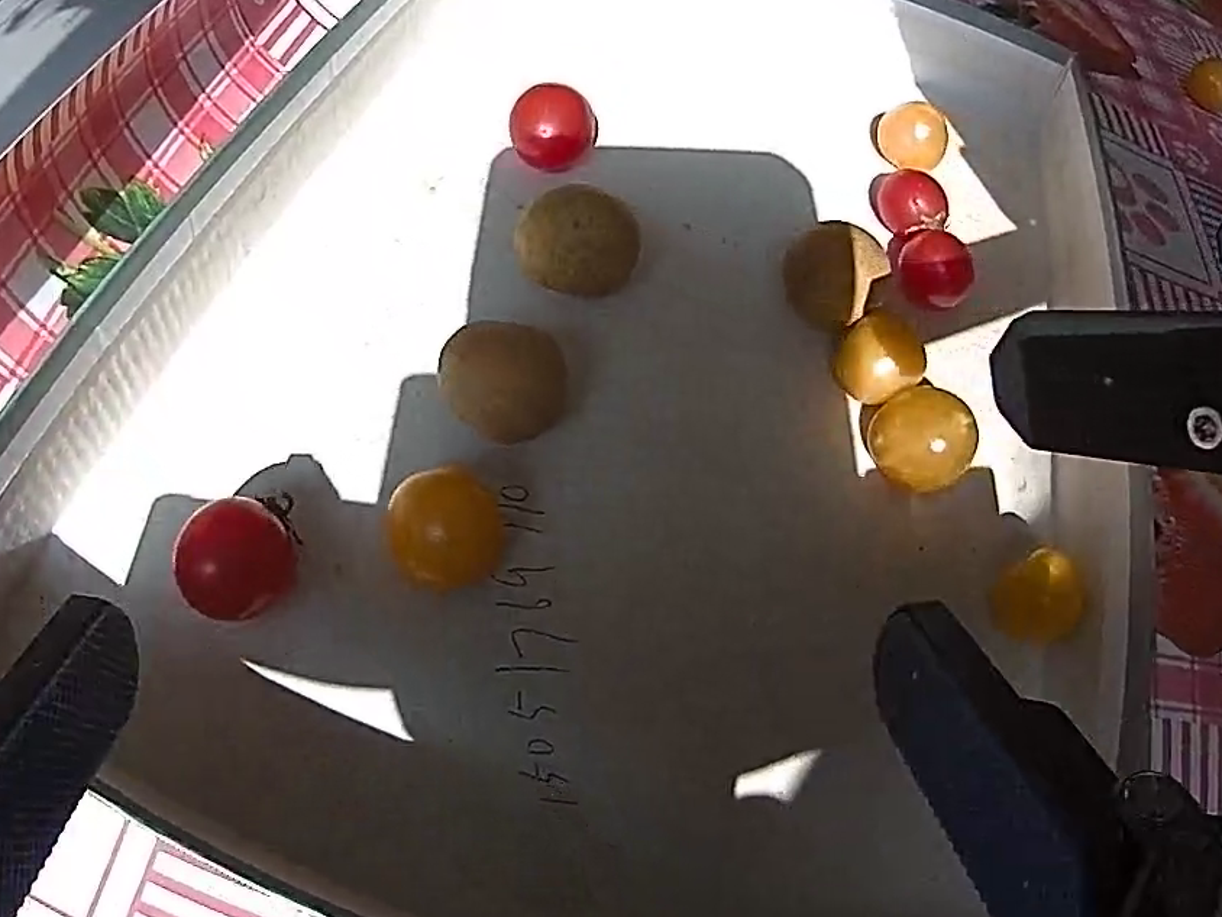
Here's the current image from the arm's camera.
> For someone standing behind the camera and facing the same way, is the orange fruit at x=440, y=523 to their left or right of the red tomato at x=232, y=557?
Right
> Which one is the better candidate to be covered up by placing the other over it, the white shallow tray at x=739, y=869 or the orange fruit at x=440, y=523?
The orange fruit
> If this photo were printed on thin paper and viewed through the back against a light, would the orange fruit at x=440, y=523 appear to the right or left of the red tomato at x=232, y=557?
Left
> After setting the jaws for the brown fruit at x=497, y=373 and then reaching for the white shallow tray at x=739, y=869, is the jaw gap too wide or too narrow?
Too narrow
